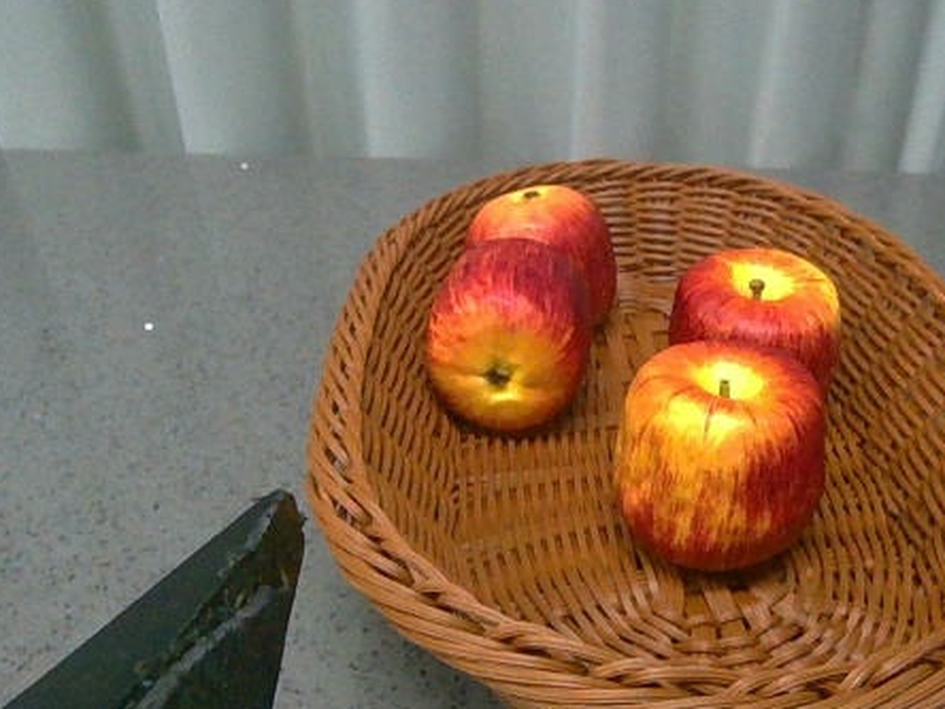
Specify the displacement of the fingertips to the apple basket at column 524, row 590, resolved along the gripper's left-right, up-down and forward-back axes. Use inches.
0.9 inches to the left, 5.3 inches down and 4.4 inches forward in the hand's frame.
